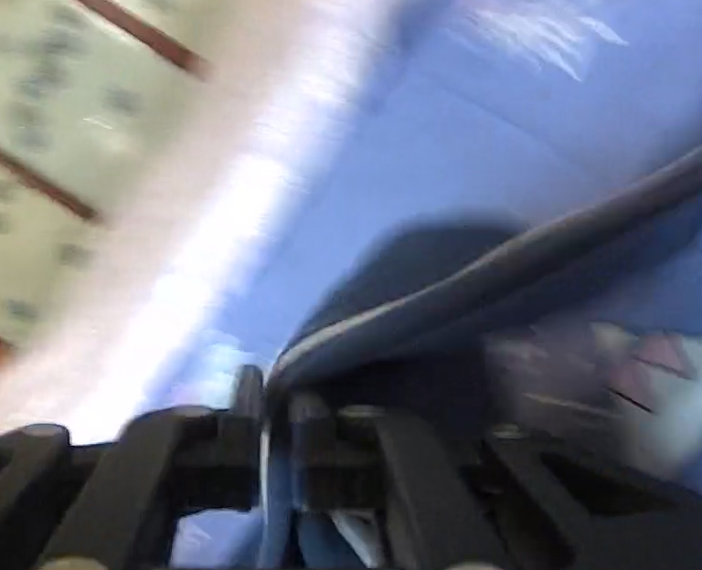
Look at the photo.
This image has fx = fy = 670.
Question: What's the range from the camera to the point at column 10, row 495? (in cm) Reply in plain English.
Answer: The point at column 10, row 495 lies at roughly 6.8 cm from the camera.

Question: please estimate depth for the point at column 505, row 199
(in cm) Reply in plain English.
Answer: The range from the camera to the point at column 505, row 199 is 36.0 cm.

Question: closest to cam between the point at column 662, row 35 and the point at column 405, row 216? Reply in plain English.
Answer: Of the point at column 662, row 35 and the point at column 405, row 216, the lower depth value goes to the point at column 662, row 35.

